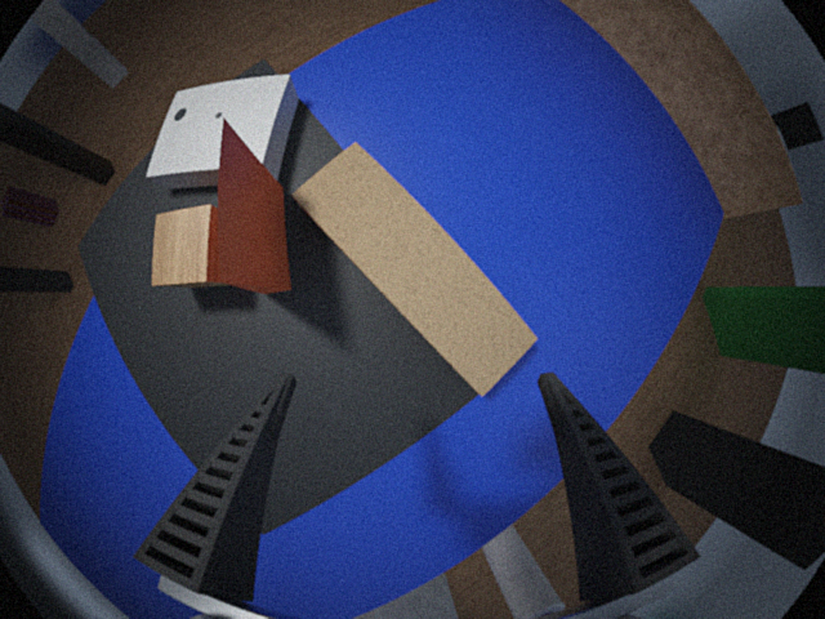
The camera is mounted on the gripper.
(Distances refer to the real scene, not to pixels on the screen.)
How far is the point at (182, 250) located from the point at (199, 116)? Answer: 0.14 meters
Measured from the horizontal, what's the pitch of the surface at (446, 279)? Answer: 0 degrees
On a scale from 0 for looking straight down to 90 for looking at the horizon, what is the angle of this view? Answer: 7 degrees
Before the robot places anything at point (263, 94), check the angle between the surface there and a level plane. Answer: 0 degrees
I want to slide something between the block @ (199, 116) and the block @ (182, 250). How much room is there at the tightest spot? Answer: 0.04 meters
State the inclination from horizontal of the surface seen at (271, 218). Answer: 90 degrees
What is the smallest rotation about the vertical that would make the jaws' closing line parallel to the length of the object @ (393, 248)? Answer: 47 degrees
